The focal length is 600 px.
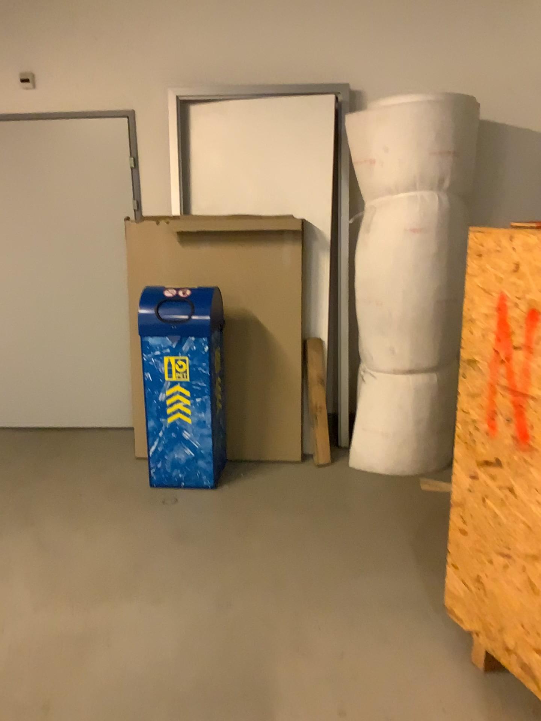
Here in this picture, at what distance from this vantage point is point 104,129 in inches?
144

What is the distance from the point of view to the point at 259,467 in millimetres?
3502

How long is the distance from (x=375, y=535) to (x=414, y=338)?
1.05 metres

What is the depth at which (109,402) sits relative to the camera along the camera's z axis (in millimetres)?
4086

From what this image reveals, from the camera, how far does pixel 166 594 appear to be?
237 centimetres

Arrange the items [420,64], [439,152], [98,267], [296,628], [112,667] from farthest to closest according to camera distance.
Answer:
[98,267], [420,64], [439,152], [296,628], [112,667]

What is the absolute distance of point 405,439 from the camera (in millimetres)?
3340

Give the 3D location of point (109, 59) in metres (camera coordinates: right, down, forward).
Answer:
(-0.95, -1.75, 3.57)

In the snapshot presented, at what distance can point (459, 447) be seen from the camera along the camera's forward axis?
76.2 inches

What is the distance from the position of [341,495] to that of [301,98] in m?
2.23

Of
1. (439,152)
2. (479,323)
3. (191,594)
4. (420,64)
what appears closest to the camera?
(479,323)

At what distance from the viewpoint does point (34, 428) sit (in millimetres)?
4156

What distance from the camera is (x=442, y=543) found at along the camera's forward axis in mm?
2695

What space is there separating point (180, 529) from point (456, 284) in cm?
192

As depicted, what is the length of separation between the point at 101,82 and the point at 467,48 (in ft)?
7.07

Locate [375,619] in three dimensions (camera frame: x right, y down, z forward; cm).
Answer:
(39, 98, 220)

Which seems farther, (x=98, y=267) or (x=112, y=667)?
(x=98, y=267)

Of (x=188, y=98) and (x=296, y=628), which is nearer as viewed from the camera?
(x=296, y=628)

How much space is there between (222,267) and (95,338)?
3.63 ft

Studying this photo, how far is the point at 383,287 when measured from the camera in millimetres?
3201

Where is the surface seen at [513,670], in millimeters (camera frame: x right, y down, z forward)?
(736, 961, 1817)

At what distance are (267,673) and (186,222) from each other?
2336mm

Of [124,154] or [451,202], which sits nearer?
[451,202]
